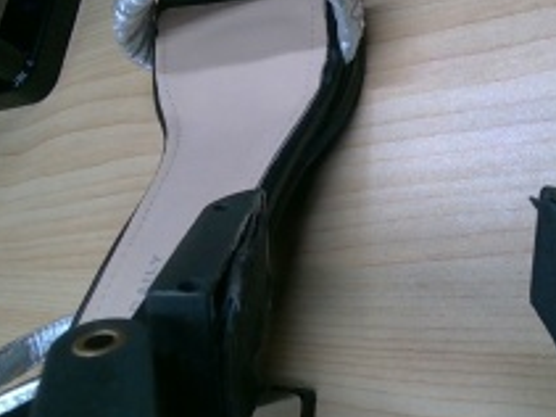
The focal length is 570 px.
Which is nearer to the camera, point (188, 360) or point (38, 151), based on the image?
point (188, 360)

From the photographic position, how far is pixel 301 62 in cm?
18.2

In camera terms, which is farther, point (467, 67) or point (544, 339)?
point (467, 67)

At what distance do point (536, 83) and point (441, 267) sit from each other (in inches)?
2.33

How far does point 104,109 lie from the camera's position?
258mm

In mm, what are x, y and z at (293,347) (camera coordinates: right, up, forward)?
(5, -41, 170)

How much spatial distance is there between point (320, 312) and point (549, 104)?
0.290ft

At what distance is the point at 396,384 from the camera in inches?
5.91

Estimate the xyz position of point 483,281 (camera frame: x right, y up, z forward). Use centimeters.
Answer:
(5.4, -1.9, 14.5)

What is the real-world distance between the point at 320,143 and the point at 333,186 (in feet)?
0.054

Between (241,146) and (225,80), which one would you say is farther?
(225,80)

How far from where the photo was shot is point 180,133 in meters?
0.197

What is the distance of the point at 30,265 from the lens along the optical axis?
0.250 m

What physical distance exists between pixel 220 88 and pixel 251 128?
0.030m

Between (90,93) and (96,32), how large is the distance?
35mm

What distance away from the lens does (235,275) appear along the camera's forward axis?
0.273ft

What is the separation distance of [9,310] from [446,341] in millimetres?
183

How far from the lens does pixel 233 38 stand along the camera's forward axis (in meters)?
0.206

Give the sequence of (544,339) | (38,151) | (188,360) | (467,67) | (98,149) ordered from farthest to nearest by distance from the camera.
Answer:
(38,151) > (98,149) > (467,67) > (544,339) > (188,360)

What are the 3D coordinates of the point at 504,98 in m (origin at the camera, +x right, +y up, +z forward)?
(0.065, 0.032, 0.157)

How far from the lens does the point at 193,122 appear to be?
0.650 ft

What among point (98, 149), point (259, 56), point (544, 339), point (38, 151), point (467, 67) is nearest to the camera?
point (544, 339)

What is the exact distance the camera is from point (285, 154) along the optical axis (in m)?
0.161
